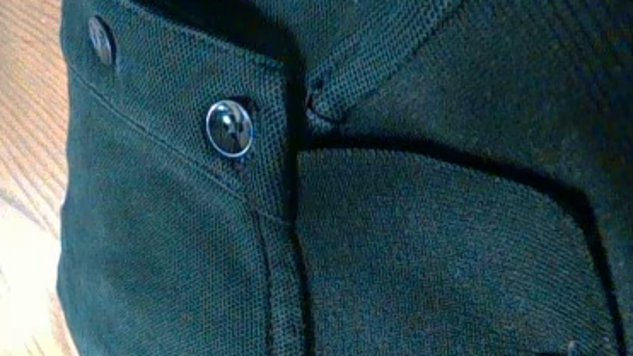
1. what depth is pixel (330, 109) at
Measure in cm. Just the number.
10.0
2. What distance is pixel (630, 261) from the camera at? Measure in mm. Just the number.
74
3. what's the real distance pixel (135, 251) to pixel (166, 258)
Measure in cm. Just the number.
1.2
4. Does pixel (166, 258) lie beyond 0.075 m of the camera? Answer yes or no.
Yes
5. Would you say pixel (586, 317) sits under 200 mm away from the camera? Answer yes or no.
Yes
